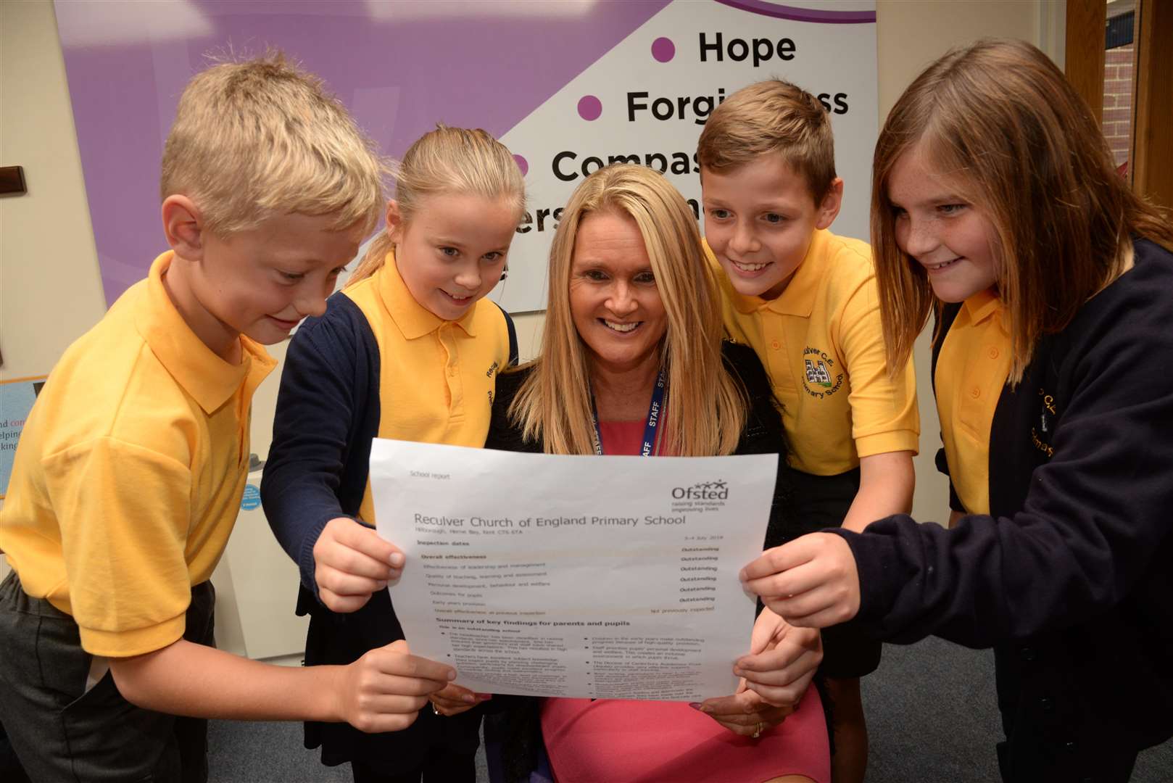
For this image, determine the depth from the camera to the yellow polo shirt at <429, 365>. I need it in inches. It's 46in away.
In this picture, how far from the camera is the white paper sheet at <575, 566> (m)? Its depth is about 0.82m.
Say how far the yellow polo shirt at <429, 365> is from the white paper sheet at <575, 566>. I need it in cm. The distance is about 42cm.
